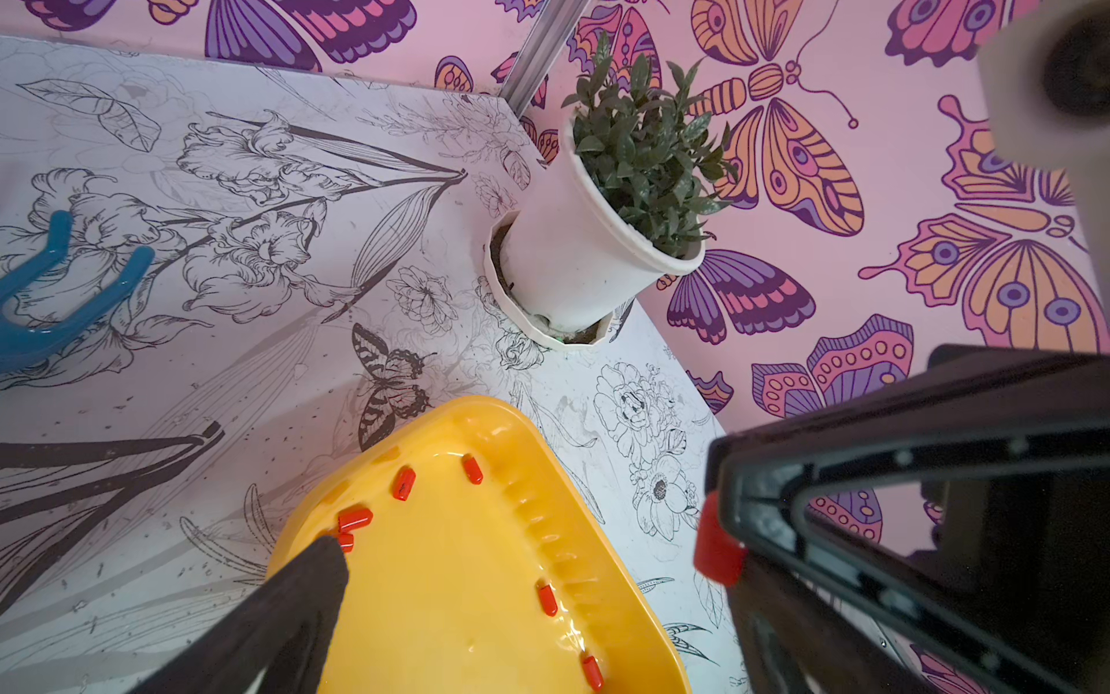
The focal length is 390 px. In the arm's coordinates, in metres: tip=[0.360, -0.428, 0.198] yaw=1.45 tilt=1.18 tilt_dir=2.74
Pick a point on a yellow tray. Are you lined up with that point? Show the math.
Yellow tray: at (445, 625)
Spot straight below the gripper: (353, 609)
Error right in the picture ~ 0.055 m
Error up in the picture ~ -0.007 m
Picture right, in the arm's axes = (cos(yaw), sin(yaw)) = (cos(1.45), sin(1.45)) = (0.121, 0.993)
Picture up, in the arm's axes = (-sin(yaw), cos(yaw)) = (-0.993, 0.121)
Move = error right * picture right + error up * picture up = 0.055 * (0.121, 0.993) + (-0.007) * (-0.993, 0.121) = (0.014, 0.054) m
Target = tip + move = (0.360, -0.428) + (0.014, 0.054) = (0.374, -0.374) m
Length of the move = sqrt(0.014**2 + 0.054**2) = 0.056 m
Lined up (within 0.02 m)? 0.056 >= 0.02, so no
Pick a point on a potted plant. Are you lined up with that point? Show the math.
Potted plant: at (607, 229)
Spot straight below the gripper: (353, 609)
Error right in the picture ~ 0.095 m
Error up in the picture ~ 0.223 m
Picture right, in the arm's axes = (cos(yaw), sin(yaw)) = (cos(1.45), sin(1.45)) = (0.121, 0.993)
Picture up, in the arm's axes = (-sin(yaw), cos(yaw)) = (-0.993, 0.121)
Move = error right * picture right + error up * picture up = 0.095 * (0.121, 0.993) + 0.223 * (-0.993, 0.121) = (-0.210, 0.121) m
Target = tip + move = (0.360, -0.428) + (-0.210, 0.121) = (0.150, -0.307) m
Length of the move = sqrt((-0.210)**2 + 0.121**2) = 0.242 m
Lined up (within 0.02 m)? 0.242 >= 0.02, so no
